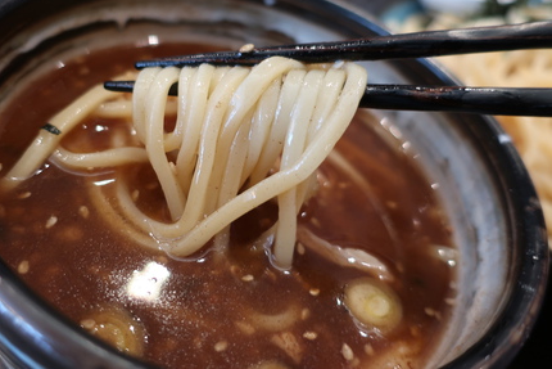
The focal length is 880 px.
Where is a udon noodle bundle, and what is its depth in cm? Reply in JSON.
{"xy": [211, 148], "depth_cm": 19.7}
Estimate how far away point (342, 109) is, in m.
0.193
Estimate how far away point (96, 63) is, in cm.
23.9
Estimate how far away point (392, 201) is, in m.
0.224
